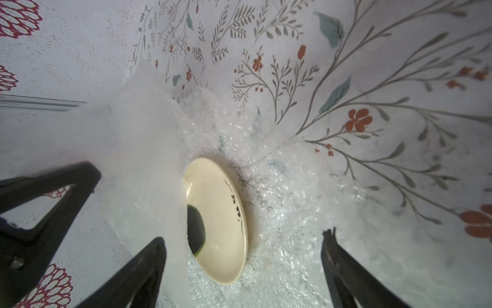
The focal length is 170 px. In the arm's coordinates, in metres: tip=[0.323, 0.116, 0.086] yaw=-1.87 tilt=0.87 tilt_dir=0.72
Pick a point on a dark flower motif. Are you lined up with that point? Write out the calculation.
Dark flower motif: pixel (361, 121)
Spot straight below the gripper: (307, 210)
Offset right in the picture ≈ 0.038 m
Offset up in the picture ≈ 0.068 m
Picture right, in the arm's axes = (cos(yaw), sin(yaw)) = (cos(-1.87), sin(-1.87)) = (-0.295, -0.956)
Picture up, in the arm's axes = (-sin(yaw), cos(yaw)) = (0.956, -0.295)
Move = offset right × picture right + offset up × picture up = 0.038 × (-0.295, -0.956) + 0.068 × (0.956, -0.295) = (0.054, -0.056) m
Goal = tip + move = (0.323, 0.116) + (0.054, -0.056) = (0.377, 0.060) m
Distance to move = √(0.054² + (-0.056)²) = 0.078 m
Lined up (within 0.02 m)? 0.078 ≥ 0.02, so no
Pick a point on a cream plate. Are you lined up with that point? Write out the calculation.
Cream plate: pixel (216, 213)
Spot straight below the gripper: (307, 210)
Offset right in the picture ≈ -0.132 m
Offset up in the picture ≈ -0.040 m
Picture right, in the arm's axes = (cos(yaw), sin(yaw)) = (cos(-1.87), sin(-1.87)) = (-0.295, -0.956)
Picture up, in the arm's axes = (-sin(yaw), cos(yaw)) = (0.956, -0.295)
Move = offset right × picture right + offset up × picture up = -0.132 × (-0.295, -0.956) + (-0.040) × (0.956, -0.295) = (0.001, 0.138) m
Goal = tip + move = (0.323, 0.116) + (0.001, 0.138) = (0.324, 0.254) m
Distance to move = √(0.001² + 0.138²) = 0.138 m
Lined up (within 0.02 m)? 0.138 ≥ 0.02, so no
